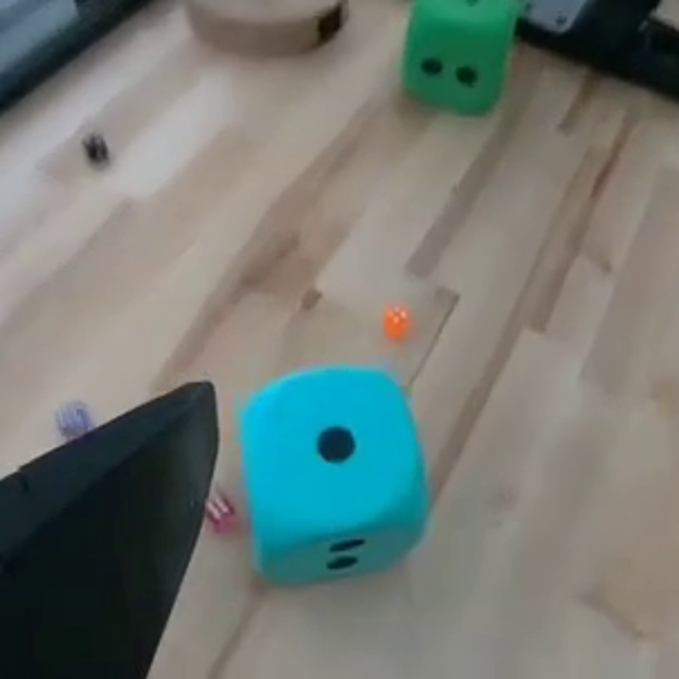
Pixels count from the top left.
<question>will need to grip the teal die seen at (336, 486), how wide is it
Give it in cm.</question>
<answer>7.9</answer>
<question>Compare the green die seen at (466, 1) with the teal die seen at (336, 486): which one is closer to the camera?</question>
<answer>teal die</answer>
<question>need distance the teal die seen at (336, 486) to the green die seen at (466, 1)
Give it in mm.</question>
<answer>390</answer>
